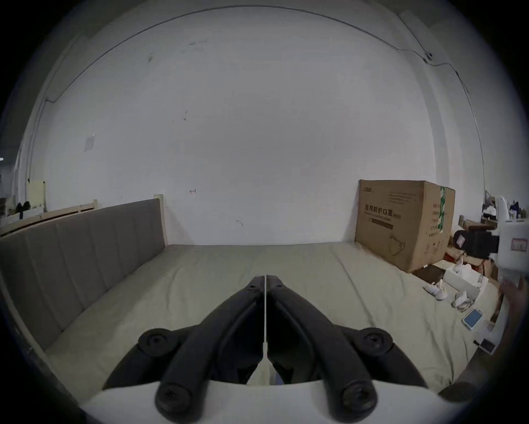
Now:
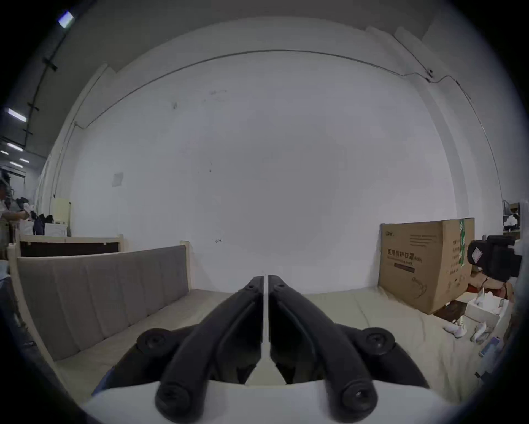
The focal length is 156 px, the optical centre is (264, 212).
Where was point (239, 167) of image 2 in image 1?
[215, 115]
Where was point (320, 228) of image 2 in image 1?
[297, 177]
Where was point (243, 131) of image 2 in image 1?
[221, 79]
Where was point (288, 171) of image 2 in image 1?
[266, 118]
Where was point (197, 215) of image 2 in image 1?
[170, 166]
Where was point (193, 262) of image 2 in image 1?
[168, 217]
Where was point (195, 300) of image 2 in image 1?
[172, 256]
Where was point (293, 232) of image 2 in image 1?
[270, 180]
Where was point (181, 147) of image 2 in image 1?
[154, 98]
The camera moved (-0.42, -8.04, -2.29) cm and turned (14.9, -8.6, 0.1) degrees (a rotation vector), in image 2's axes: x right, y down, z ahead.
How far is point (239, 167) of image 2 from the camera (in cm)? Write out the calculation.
Same point in image 1: (215, 115)
Lens distortion: too large to triangulate
Estimated depth ~ 117.0 cm
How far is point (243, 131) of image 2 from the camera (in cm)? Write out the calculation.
Same point in image 1: (221, 79)
Lens distortion: too large to triangulate
Estimated depth ~ 119.8 cm
